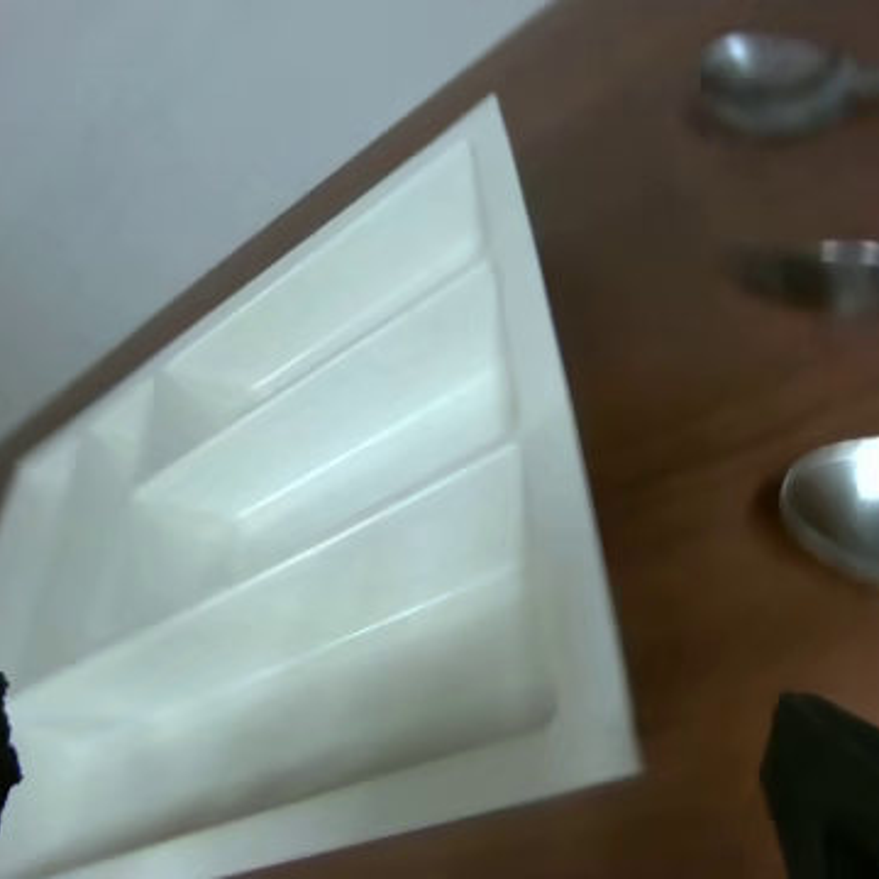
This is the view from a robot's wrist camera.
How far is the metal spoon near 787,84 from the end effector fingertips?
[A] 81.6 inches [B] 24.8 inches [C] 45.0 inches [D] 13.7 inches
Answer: D
